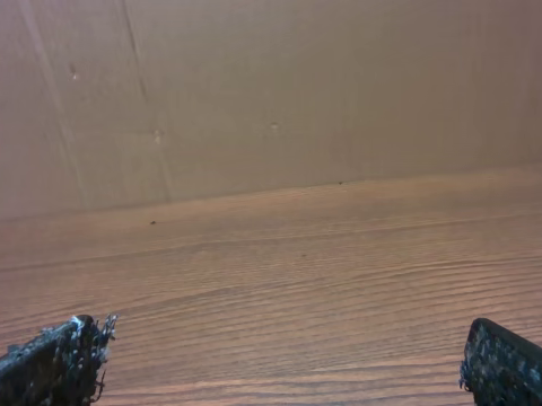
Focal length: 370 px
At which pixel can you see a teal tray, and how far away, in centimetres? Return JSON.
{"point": null, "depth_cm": null}

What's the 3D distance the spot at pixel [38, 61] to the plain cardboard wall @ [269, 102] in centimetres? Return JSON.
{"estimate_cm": 34.8}

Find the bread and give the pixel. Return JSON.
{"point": null}

